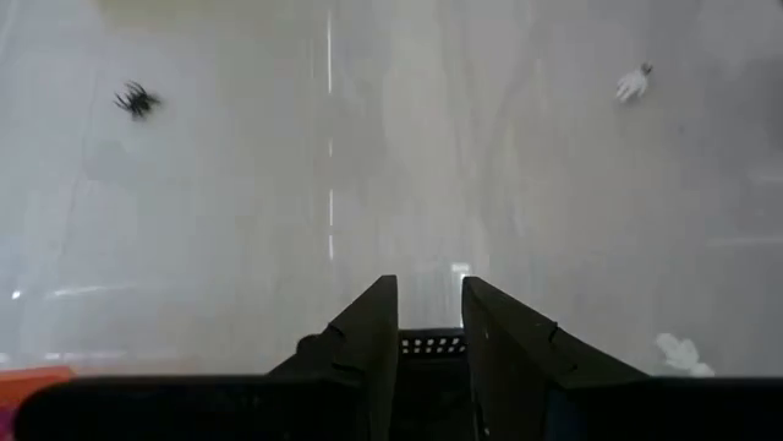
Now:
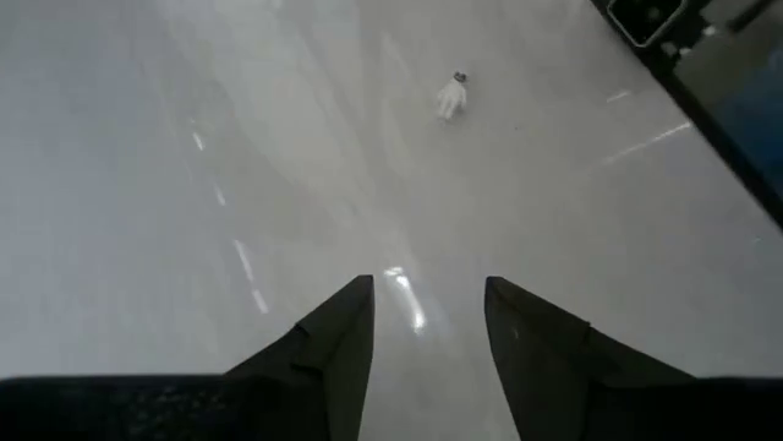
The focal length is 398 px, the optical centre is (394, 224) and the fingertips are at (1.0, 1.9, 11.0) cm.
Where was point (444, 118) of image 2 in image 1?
[618, 100]
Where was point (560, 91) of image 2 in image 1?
[737, 108]
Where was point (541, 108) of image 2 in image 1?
[711, 117]
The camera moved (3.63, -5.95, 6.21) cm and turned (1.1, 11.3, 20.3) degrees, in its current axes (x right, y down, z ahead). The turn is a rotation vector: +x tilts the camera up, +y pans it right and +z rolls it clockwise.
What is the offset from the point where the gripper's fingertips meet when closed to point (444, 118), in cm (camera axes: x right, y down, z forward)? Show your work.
Same point in image 1: (618, 100)
Lens distortion: small
With the camera's turn undone = (618, 100) rotated by (-1.1, -11.3, -20.3) degrees = (475, 66)
Shift in y = 66 - 118 = -52 px
Pixels from centre = 66 - 224 = -158 px
Depth = (focal length · move down - pixels from centre · move ahead) / shift = (398 · (-5.95) - (-158) · 6.21) / (-52) = (-2368.1 - (-981.18)) / (-52) = -1386.92 / (-52) = 26.7 cm
Right of the camera = (x - centre x) · depth / focal length = (444 - 394) · 26.7 / 398 = 3.4 cm
Down from the camera = (y - centre y) · depth / focal length = (118 - 224) · 26.7 / 398 = -7.1 cm
Offset = (right, down, depth) - fingertips = (3.4, -7.1, 26.7) - (1.0, 1.9, 11.0) = (2.4, -9.0, 15.7) cm
Between the fingers? no
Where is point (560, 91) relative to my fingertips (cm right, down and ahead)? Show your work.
Same point in image 1: (737, 108)
Lens distortion: small
With the camera's turn undone = (737, 108) rotated by (-1.1, -11.3, -20.3) degrees = (569, 45)
Shift in y = 45 - 91 = -46 px
Pixels from centre = 45 - 224 = -179 px
Depth = (focal length · move down - pixels from centre · move ahead) / shift = (398 · (-5.95) - (-179) · 6.21) / (-46) = (-2368.1 - (-1111.59)) / (-46) = -1256.51 / (-46) = 27.3 cm
Right of the camera ≈ 11.5 cm
Down from the camera ≈ -9.3 cm
Offset = (right, down, depth) - fingertips = (11.5, -9.3, 27.3) - (1.0, 1.9, 11.0) = (10.5, -11.2, 16.3) cm
Between the fingers? no
